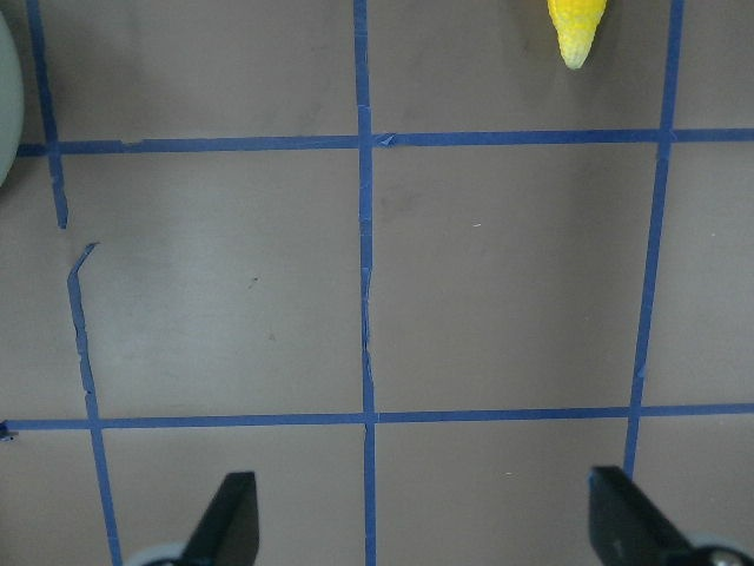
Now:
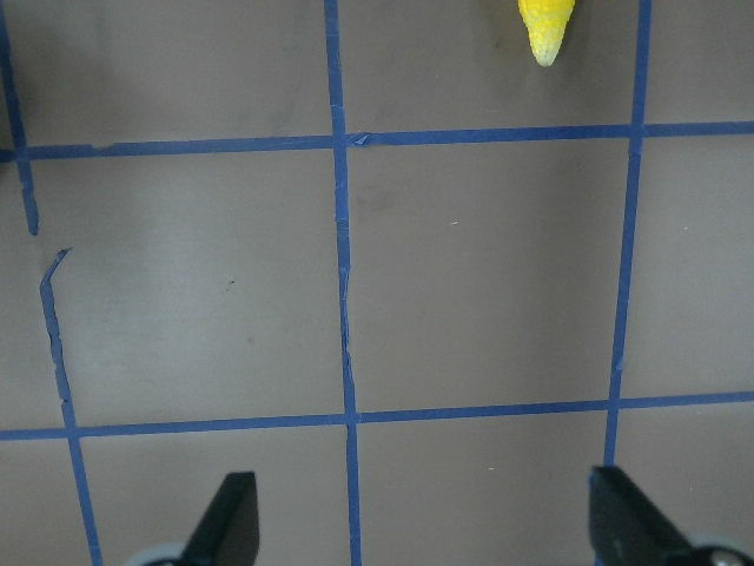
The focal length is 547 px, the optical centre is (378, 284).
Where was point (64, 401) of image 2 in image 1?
[87, 393]
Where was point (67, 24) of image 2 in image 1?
[100, 21]
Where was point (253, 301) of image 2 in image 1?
[276, 298]
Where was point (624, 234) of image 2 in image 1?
[650, 239]
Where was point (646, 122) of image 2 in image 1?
[674, 127]
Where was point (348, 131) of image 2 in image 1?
[374, 131]
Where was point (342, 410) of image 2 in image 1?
[360, 410]
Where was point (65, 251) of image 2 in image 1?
[93, 245]
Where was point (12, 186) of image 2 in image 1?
[43, 180]
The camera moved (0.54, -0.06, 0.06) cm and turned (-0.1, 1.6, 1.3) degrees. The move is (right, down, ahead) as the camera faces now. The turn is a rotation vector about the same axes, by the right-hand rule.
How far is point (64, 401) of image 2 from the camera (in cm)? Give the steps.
Match in image 1: (87, 393)
Lens distortion: small
Corrected for the turn = (87, 393) rotated by (0.1, -1.6, -1.3) degrees = (70, 401)
Disparity in x = 70 - 64 = 6 px, too small to triangulate
Estimated depth ~ 47.2 cm
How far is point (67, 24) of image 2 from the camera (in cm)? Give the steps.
Match in image 1: (100, 21)
Lens distortion: small
Corrected for the turn = (100, 21) rotated by (0.1, -1.6, -1.3) degrees = (74, 23)
Disparity in x = 74 - 67 = 7 px, too small to triangulate
Estimated depth ~ 39.5 cm
